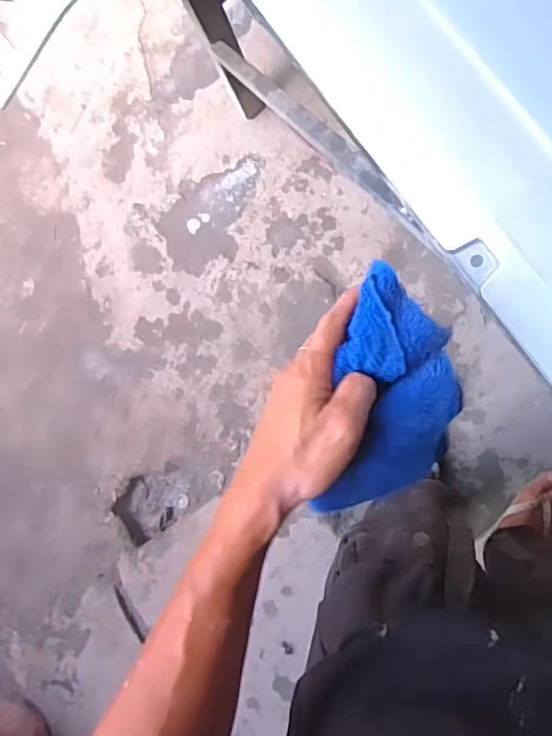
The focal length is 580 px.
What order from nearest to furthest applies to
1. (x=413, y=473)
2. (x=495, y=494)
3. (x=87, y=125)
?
(x=413, y=473) → (x=495, y=494) → (x=87, y=125)

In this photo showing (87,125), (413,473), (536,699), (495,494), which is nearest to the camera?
(536,699)

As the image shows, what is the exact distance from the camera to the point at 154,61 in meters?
1.365

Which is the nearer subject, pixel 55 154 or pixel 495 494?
pixel 495 494

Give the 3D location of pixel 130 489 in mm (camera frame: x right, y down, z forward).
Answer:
(-354, 293, 1477)

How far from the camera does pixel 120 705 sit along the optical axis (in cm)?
34.4

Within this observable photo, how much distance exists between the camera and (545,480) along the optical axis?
120.2 cm

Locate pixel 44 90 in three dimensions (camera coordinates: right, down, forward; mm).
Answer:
(-575, -695, 1437)

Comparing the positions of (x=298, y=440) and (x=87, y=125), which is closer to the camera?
(x=298, y=440)

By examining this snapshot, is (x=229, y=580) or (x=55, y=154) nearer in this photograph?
(x=229, y=580)

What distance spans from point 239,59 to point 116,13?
64.4 centimetres

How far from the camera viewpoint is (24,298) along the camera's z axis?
147.6 cm

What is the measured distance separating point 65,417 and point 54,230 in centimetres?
46.2

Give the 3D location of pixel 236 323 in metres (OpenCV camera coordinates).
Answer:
(-0.090, -0.106, 1.360)

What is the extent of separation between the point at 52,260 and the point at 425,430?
1289 mm

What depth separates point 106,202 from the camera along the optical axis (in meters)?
1.412

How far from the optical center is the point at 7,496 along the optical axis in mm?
1545

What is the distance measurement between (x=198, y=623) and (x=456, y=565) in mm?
256

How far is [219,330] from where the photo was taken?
1.373m

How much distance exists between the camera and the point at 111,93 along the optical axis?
4.559ft

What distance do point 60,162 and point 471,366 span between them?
110.1 cm

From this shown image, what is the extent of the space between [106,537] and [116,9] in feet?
4.243

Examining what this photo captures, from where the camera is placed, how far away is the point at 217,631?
1.126 ft
